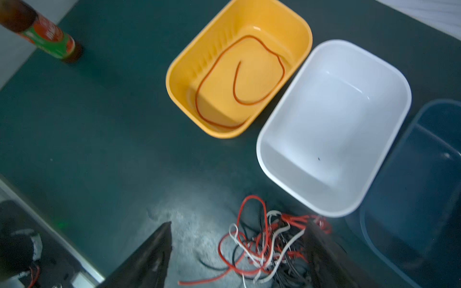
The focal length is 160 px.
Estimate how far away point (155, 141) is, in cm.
31.8
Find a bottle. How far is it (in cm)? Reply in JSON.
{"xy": [55, 39], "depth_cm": 31.6}
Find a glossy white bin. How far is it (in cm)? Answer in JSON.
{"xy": [329, 132], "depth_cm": 30.2}
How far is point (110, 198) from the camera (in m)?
0.302
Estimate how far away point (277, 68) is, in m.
0.330
